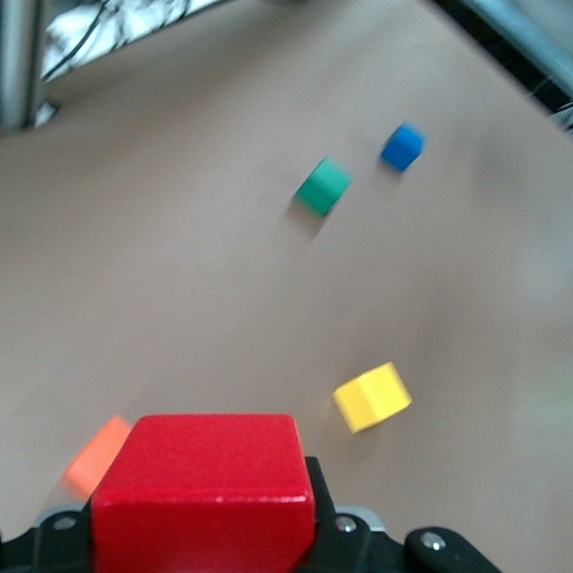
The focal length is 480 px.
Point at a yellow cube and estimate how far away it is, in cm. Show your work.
Location: (374, 396)
Edge pixels: (342, 412), (403, 382)
Apparent size = √((403 − 342)² + (412 − 382)²) = 68 px
Physical size ≈ 7.4 cm
Depth = focal length × physical size / apparent size = 480 × 7.4 / 68 = 52.2 cm
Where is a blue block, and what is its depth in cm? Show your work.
Location: (405, 144)
Edge pixels: (390, 137), (415, 158)
Apparent size = √((415 − 390)² + (158 − 137)²) = 33 px
Physical size ≈ 5.5 cm
Depth = focal length × physical size / apparent size = 480 × 5.5 / 33 = 80.0 cm
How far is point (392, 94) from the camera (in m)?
0.95
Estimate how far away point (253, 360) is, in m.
0.51
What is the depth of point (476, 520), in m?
0.54
